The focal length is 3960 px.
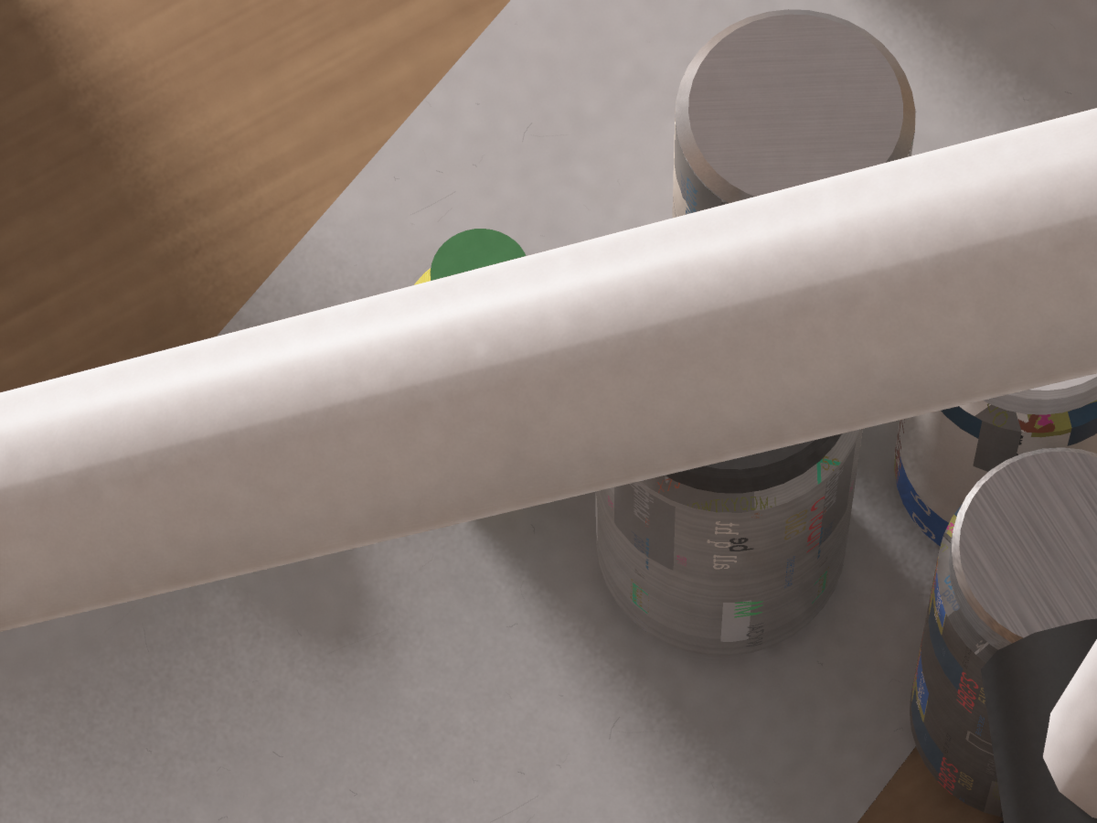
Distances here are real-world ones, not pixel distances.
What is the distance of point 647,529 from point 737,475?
0.058 meters

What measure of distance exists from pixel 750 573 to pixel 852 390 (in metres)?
0.444

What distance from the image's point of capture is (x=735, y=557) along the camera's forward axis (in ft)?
3.858

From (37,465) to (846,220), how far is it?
17.6 centimetres

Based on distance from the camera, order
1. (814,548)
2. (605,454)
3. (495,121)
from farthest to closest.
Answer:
(495,121)
(814,548)
(605,454)

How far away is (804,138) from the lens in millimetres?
1210

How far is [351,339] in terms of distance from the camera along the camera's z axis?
2.569 feet

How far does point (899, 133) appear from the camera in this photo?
1210mm

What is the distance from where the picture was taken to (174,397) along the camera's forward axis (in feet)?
2.607

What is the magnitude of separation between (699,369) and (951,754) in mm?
476

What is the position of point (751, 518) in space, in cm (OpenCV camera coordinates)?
(5.9, 3.1, 114.9)

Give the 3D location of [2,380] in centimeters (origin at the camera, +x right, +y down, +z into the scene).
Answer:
(-18.0, -1.0, 130.4)

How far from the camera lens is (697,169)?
121.0 cm

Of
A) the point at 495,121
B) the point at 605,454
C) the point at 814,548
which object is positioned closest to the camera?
the point at 605,454

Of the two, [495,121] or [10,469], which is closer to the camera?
[10,469]

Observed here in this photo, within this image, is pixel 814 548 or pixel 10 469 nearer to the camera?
pixel 10 469

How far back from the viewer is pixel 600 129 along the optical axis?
1.337m

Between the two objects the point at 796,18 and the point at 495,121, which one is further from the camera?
the point at 495,121

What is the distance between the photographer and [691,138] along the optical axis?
1.212 m

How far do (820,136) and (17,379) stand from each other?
284 millimetres

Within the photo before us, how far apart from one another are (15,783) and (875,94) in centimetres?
34.5

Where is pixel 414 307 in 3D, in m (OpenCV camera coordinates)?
(-0.026, -0.021, 0.782)

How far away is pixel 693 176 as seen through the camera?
1214mm
